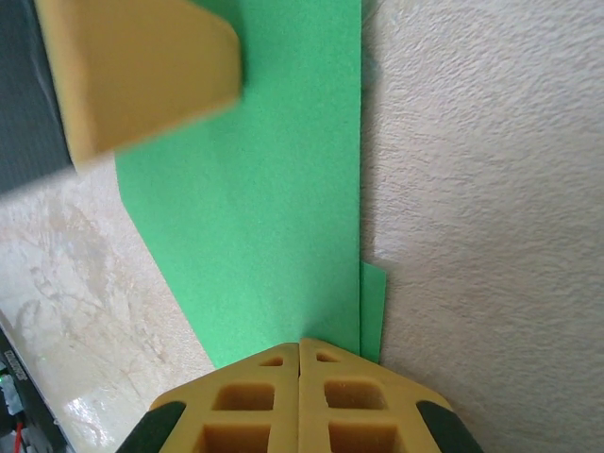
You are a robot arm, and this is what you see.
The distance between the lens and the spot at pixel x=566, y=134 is 5.1cm.
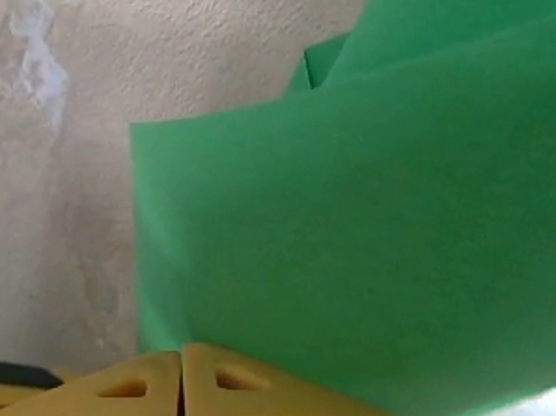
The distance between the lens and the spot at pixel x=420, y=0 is 8.3cm.
